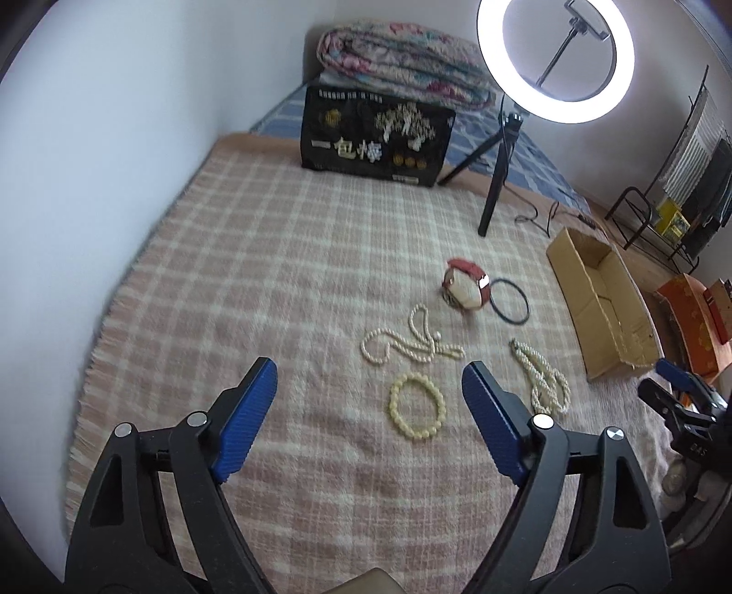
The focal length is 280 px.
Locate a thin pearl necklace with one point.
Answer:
(412, 343)

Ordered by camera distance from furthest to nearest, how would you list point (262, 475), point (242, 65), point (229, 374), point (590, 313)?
1. point (242, 65)
2. point (590, 313)
3. point (229, 374)
4. point (262, 475)

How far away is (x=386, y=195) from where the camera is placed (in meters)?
0.425

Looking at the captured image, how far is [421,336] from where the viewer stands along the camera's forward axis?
0.938 feet

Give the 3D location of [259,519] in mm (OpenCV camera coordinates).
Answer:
(-86, 185, 157)

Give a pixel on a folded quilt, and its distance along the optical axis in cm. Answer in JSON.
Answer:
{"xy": [403, 64], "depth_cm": 80.0}

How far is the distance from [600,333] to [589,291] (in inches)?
2.51

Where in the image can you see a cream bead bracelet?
[417, 405]

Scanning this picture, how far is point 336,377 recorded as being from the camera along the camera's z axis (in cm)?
24.5

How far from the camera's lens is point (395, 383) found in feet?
0.820

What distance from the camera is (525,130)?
1.345 meters

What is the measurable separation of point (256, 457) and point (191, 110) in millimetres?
467

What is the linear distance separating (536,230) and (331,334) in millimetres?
441

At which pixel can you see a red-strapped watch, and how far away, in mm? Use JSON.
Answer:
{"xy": [467, 286], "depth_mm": 295}

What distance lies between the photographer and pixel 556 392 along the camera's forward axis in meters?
0.269

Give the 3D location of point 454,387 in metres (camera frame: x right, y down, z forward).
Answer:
(0.087, 0.098, 0.259)

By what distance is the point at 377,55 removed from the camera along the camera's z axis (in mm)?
764

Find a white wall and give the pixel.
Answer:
(115, 160)

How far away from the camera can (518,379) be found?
0.273 metres

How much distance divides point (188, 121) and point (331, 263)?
32.9 centimetres

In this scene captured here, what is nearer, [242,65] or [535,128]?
[242,65]

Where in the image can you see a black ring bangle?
[510, 302]

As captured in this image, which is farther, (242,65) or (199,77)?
(242,65)
